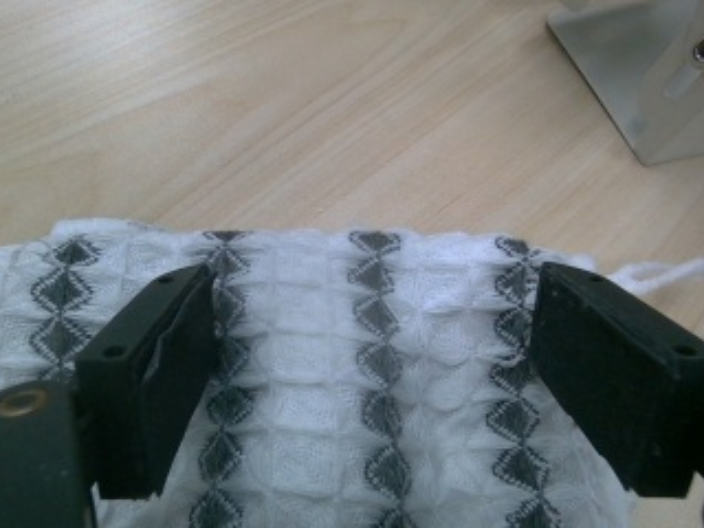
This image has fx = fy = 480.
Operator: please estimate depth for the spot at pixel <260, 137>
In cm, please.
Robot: 16.3 cm
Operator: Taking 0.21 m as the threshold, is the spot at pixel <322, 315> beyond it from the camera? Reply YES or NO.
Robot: NO
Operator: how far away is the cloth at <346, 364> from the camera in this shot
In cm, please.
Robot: 10.9 cm
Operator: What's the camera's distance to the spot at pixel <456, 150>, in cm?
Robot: 17.3 cm
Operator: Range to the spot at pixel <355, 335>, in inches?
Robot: 4.4 in
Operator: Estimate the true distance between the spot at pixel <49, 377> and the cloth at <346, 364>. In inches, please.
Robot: 2.4 in
